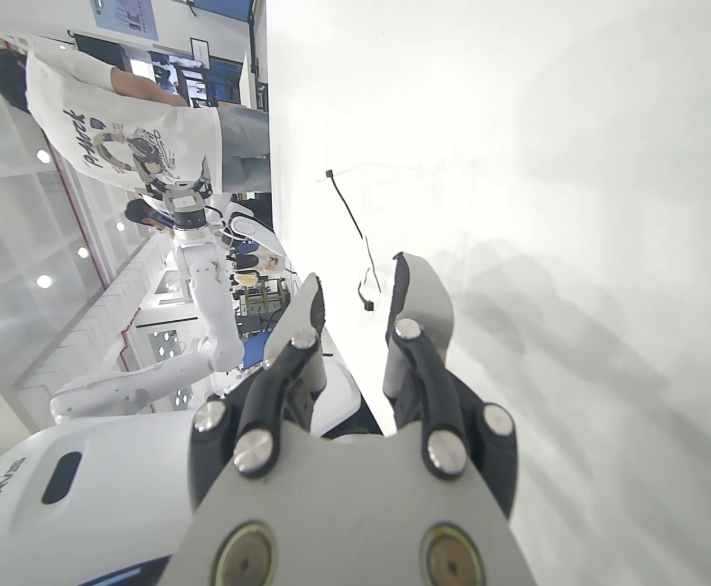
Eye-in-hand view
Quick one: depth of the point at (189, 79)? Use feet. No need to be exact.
9 feet.
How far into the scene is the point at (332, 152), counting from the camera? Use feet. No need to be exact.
1 foot.
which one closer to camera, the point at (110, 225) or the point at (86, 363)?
The point at (86, 363).
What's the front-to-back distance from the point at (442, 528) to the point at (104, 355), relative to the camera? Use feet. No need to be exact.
13 feet.
